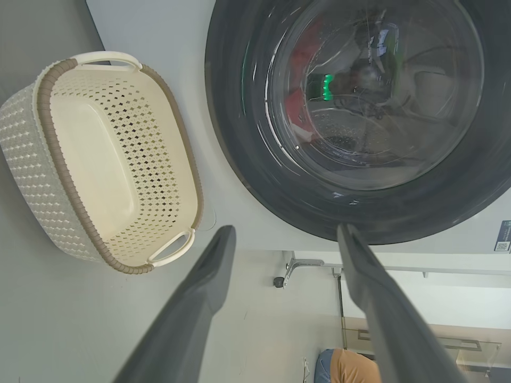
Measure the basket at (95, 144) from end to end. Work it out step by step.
Actual size: about 27.2 cm
Edge pixels: (63, 60), (146, 272)
Size in pixels = sqrt((146 - 63)^2 + (272 - 60)^2) = 228 px
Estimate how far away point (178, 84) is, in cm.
40.3
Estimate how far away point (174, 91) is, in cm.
40.9
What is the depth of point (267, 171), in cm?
43.2
